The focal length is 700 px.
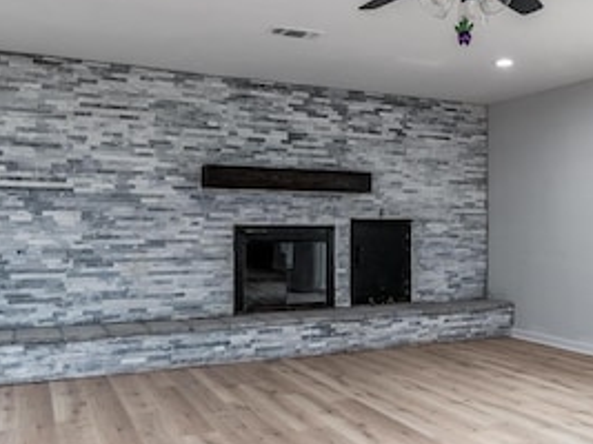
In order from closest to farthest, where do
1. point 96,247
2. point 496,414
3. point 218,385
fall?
1. point 496,414
2. point 218,385
3. point 96,247

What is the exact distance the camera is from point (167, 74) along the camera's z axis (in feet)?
20.7

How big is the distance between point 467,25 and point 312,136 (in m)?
3.89

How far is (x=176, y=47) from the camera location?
5478 millimetres

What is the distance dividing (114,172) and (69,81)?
771 millimetres

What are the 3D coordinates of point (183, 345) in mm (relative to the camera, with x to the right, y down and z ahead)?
(-830, 968, 5814)

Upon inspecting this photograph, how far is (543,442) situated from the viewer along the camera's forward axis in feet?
11.4

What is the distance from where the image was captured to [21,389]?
5.34 m

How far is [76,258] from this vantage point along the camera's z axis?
607cm

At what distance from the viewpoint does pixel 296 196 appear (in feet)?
21.8

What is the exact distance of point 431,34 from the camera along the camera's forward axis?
467 cm

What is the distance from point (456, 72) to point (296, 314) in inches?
101

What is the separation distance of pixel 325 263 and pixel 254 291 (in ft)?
2.34

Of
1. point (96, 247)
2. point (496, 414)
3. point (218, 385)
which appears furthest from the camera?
point (96, 247)

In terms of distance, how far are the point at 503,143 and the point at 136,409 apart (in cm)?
439

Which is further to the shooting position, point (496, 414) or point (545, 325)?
point (545, 325)

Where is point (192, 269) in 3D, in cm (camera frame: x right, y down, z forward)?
(-84, 41, 637)

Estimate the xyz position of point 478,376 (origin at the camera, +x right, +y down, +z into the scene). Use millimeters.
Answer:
(1368, 1162, 5079)

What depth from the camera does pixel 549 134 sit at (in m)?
6.30

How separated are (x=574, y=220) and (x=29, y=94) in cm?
456

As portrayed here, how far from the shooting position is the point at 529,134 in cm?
659

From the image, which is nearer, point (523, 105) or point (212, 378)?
point (212, 378)

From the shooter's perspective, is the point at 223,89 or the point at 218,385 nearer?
the point at 218,385
